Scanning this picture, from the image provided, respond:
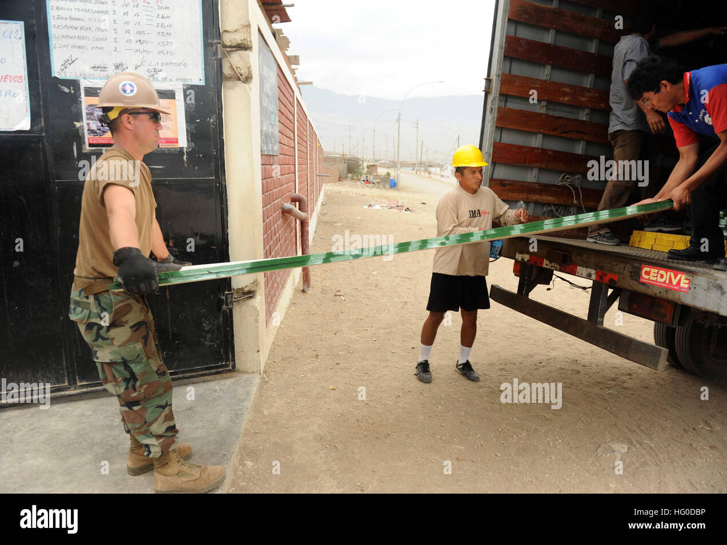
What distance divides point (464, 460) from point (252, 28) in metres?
3.37

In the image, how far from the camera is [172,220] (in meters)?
3.43

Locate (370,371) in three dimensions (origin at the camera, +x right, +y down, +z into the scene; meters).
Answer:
(0.07, 0.91, 4.29)

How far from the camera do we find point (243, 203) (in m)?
3.60

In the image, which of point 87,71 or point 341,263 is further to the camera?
point 341,263

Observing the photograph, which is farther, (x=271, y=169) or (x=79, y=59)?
(x=271, y=169)

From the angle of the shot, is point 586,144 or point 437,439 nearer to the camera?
point 437,439

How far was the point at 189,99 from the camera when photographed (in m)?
3.34

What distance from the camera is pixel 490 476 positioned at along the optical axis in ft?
9.03

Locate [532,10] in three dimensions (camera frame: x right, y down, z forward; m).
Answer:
(1.34, -2.07, 3.68)

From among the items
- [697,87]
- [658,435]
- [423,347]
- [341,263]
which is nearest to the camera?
[697,87]

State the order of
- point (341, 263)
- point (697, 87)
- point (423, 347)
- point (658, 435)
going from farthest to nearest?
point (341, 263) → point (423, 347) → point (658, 435) → point (697, 87)

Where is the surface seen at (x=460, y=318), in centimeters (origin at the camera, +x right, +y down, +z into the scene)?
(124, 59, 595)

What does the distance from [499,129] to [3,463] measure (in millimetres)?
4040

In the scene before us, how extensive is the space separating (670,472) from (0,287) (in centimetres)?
443

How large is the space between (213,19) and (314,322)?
337 cm

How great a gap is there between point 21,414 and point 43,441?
466 mm

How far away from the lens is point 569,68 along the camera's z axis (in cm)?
392

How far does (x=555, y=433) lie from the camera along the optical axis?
3.22 m

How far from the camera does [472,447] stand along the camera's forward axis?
3052 mm

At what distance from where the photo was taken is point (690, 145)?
2998mm

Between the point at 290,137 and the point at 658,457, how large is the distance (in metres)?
5.62

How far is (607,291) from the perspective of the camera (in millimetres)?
2982
